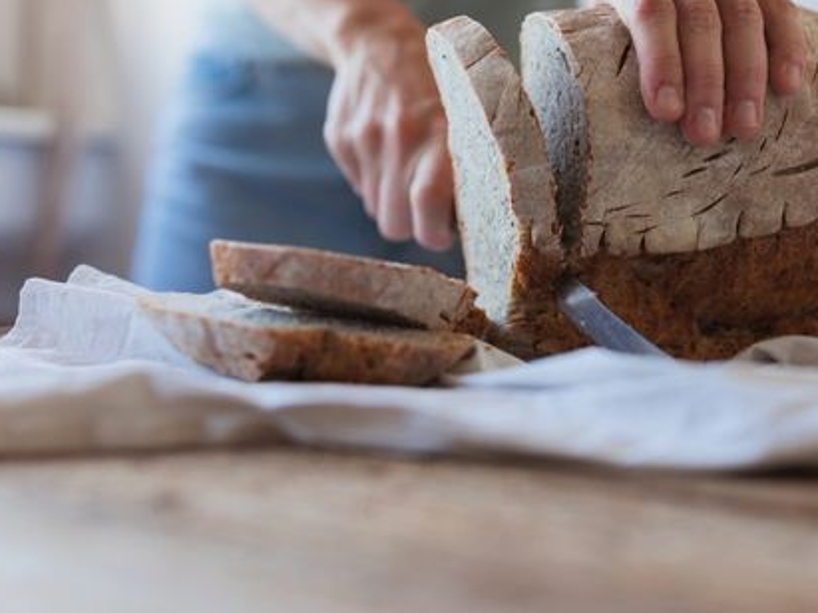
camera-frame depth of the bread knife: 85.2 centimetres
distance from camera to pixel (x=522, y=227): 89.3 centimetres
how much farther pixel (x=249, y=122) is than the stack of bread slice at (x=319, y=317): 54.6 centimetres
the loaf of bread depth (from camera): 90.3 centimetres
